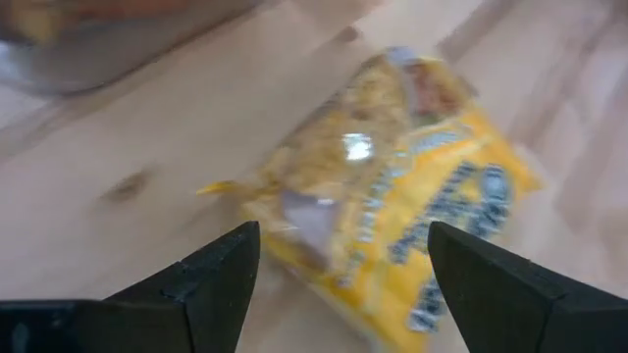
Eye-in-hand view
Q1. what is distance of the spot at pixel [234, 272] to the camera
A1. It's about 8.1 cm away.

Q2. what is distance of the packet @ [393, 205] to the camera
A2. It's about 13.3 cm away.

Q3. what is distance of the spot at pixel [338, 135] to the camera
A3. It's about 13.6 cm away.

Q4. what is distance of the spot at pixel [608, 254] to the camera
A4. It's about 22.2 cm away.

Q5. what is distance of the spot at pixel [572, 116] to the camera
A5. It's about 25.3 cm away.

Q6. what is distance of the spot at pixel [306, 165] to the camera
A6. It's about 12.8 cm away.

